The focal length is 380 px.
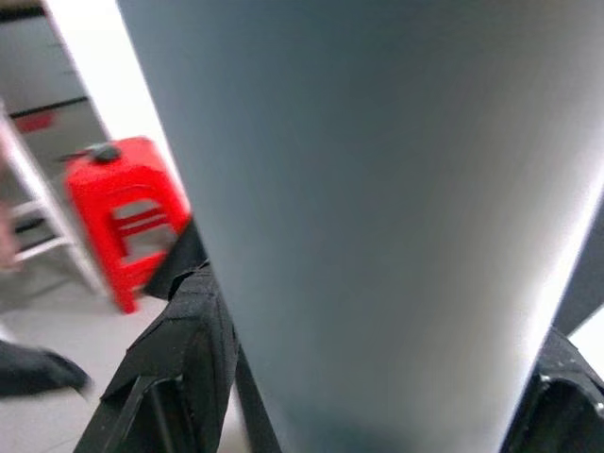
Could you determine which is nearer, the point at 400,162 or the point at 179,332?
the point at 400,162

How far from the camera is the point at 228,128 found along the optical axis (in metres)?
0.042

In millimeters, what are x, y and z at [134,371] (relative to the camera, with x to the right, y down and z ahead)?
(-27, 24, 61)

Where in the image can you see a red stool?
(124,217)

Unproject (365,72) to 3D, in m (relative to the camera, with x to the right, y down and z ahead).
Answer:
(0.006, -0.015, 0.037)

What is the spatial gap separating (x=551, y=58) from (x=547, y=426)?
57 mm

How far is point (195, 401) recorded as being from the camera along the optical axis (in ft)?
0.214

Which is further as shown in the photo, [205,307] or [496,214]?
[205,307]

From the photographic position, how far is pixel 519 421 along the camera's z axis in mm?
63

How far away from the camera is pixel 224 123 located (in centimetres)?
4.2

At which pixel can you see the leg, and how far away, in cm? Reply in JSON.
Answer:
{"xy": [378, 208], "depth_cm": 4.3}

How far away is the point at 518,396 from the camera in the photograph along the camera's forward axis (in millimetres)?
61

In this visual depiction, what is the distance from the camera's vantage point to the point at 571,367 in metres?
0.060

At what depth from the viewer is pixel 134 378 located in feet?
0.197

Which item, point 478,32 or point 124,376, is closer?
point 478,32

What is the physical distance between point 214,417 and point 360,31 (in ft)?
0.227

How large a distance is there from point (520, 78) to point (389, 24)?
1.4 cm

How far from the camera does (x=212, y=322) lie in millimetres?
71
